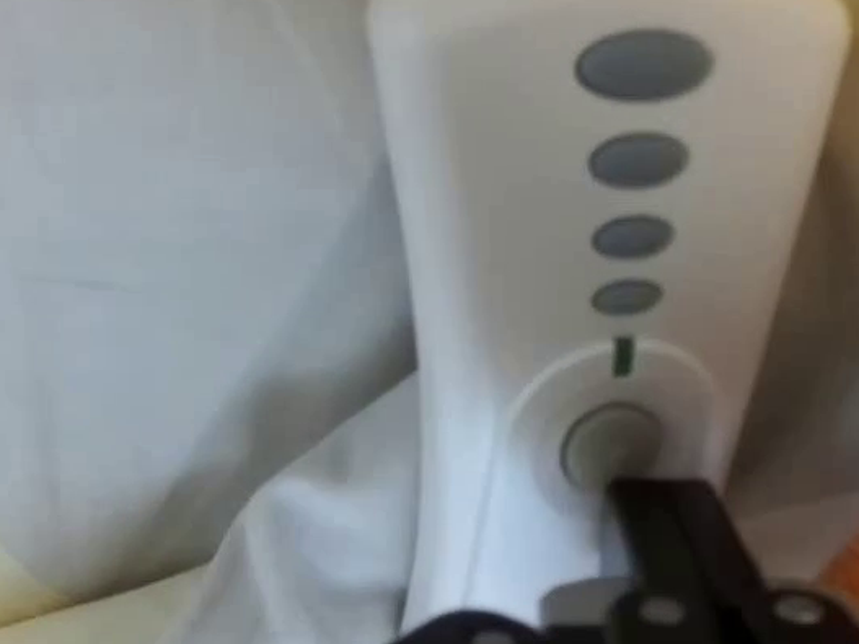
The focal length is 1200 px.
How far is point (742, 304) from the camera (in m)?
0.16
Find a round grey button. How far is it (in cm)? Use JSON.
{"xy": [649, 62], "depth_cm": 14.0}
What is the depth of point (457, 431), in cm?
16.5
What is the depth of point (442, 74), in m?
0.14
